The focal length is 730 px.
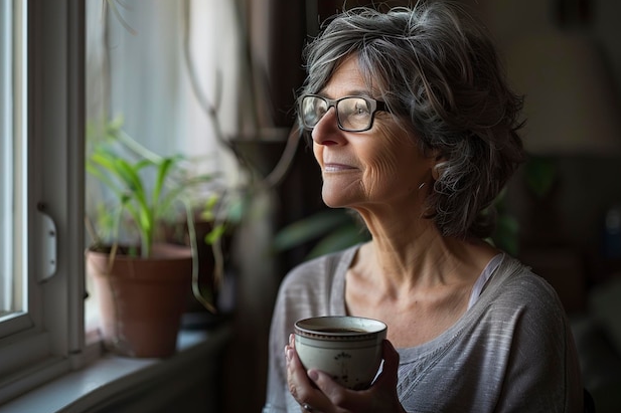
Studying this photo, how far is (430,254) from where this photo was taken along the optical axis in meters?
1.32

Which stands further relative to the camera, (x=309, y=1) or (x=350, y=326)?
(x=309, y=1)

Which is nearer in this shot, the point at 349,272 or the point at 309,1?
the point at 349,272

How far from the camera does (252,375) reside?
2.07m

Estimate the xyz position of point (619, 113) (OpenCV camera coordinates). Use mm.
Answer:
(954, -289, 2259)

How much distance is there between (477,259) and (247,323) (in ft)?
3.06

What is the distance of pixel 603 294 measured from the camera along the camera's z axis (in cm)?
285

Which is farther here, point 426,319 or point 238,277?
point 238,277

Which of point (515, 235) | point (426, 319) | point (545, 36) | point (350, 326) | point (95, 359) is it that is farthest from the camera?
point (545, 36)

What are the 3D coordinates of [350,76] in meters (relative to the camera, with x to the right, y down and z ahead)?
(0.07, -0.22, 1.21)

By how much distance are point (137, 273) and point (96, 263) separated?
0.28ft

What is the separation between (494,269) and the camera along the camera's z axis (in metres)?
1.26

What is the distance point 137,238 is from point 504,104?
0.88 m

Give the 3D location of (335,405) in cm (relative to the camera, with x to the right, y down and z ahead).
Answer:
(3, 26, 97)

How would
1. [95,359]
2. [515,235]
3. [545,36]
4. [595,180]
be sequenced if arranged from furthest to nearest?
[595,180] > [545,36] > [515,235] > [95,359]

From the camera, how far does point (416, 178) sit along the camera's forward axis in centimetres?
124

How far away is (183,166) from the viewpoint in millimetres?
2044

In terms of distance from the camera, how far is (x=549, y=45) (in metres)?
2.32

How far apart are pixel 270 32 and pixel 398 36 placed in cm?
96

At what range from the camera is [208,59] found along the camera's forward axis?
2.09 meters

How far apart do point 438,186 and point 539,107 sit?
120cm

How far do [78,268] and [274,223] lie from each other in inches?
32.2

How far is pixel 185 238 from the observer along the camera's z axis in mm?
1778
